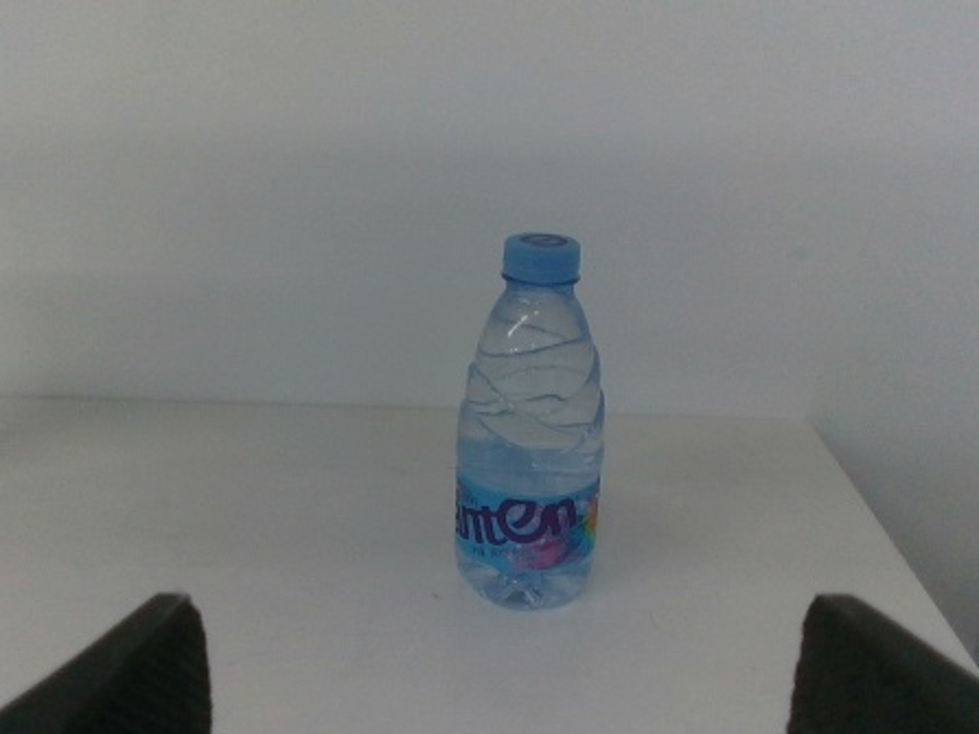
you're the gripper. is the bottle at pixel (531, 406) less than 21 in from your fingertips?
Yes

